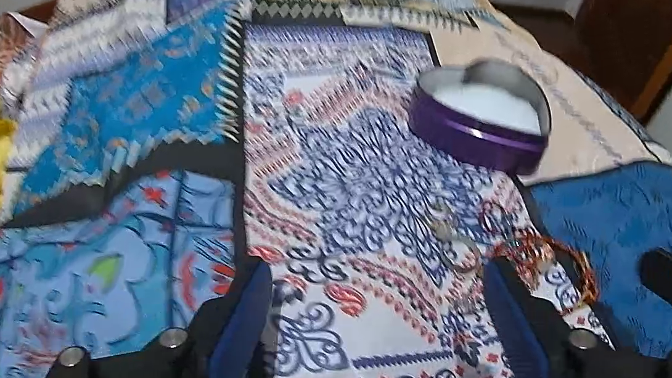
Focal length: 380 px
Prompt: Set the gripper width for the purple heart-shaped tin: how wide is it?
Response: About 9.4 cm.

Prompt: The patchwork bedspread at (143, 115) to the purple heart-shaped tin at (480, 122), how far?
Response: About 21.4 cm.

Prompt: What's the range from the camera to the purple heart-shaped tin?
Response: About 22.3 cm.

Prompt: Along the viewing direction, how far away is the patchwork bedspread?
Response: About 21.0 cm.

